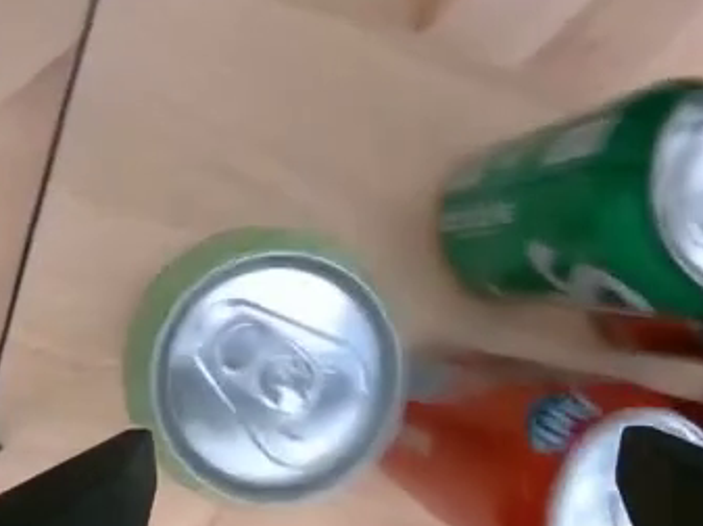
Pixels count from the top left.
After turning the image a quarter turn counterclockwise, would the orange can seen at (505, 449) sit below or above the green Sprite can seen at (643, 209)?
below

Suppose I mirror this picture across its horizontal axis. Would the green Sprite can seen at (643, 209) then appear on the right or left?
right

